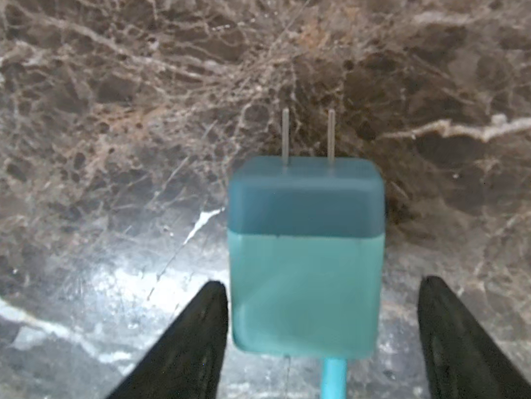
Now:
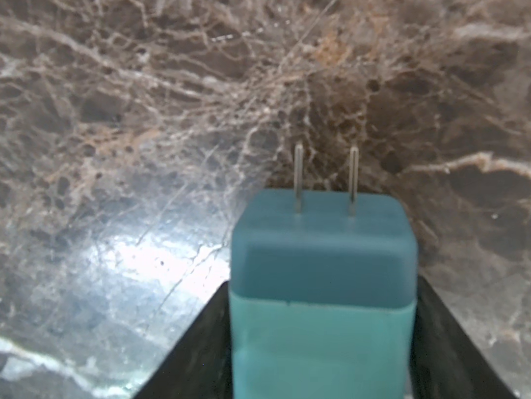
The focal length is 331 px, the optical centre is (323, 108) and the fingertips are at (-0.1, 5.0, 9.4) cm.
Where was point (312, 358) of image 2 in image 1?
[298, 286]
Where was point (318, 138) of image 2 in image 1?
[303, 112]
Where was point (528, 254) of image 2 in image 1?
[486, 209]
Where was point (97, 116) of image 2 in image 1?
[112, 97]
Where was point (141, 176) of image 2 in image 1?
[149, 149]
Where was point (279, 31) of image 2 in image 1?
[269, 21]
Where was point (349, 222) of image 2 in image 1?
[329, 172]
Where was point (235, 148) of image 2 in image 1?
[231, 122]
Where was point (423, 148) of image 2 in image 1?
[392, 117]
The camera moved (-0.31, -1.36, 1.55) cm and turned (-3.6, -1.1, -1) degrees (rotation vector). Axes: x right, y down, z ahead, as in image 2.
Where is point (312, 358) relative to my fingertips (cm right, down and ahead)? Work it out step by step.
Same point in image 1: (298, 286)
Lens distortion: small
Corrected for the turn = (298, 286) rotated by (3.6, 1.1, 1) degrees = (302, 259)
Disparity in y = 259 - 358 = -99 px
Pixels from centre = 259 - 108 = 151 px
Depth = (focal length · move down - pixels from centre · move ahead) / disparity = (331 · (-1.36) - 151 · 1.55) / (-99) = (-450.16 - 234.05) / (-99) = -684.21 / (-99) = 6.9 cm
Right of the camera ≈ -0.2 cm
Down from the camera ≈ 4.9 cm
From the fingertips = (right, down, depth) - fingertips = (-0.2, 4.9, 6.9) - (-0.1, 5.0, 9.4) = (-0.1, -0.1, -2.5) cm
Would the fingertips close on that exact spot? maybe
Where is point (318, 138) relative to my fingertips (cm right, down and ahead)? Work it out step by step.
Same point in image 1: (303, 112)
Lens distortion: small
Corrected for the turn = (303, 112) rotated by (3.6, 1.1, 1) degrees = (309, 91)
Disparity in y = 91 - 138 = -47 px
Pixels from centre = 91 - 108 = -17 px
Depth = (focal length · move down - pixels from centre · move ahead) / disparity = (331 · (-1.36) - (-17) · 1.55) / (-47) = (-450.16 - (-26.35)) / (-47) = -423.81 / (-47) = 9.0 cm
Right of the camera = (x - centre x) · depth / focal length = (318 - 323) · 9.0 / 331 = -0.1 cm
Down from the camera = (y - centre y) · depth / focal length = (138 - 108) · 9.0 / 331 = 0.8 cm
From the fingertips = (right, down, depth) - fingertips = (-0.1, 0.8, 9.0) - (-0.1, 5.0, 9.4) = (0.0, -4.2, -0.4) cm
Would the fingertips close on that exact spot? no
